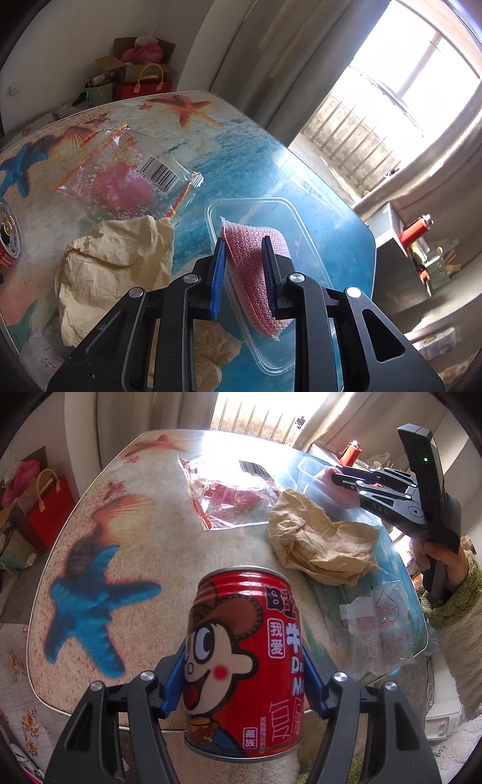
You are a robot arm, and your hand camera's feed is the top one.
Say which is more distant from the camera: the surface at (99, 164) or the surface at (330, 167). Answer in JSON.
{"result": "surface at (330, 167)"}

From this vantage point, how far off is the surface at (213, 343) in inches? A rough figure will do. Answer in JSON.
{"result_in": 4}

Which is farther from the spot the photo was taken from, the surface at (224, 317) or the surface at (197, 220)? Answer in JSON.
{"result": "surface at (197, 220)"}

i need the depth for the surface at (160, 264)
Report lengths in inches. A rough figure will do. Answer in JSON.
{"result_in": 5}

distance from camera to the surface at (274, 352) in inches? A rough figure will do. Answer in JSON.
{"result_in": 5}

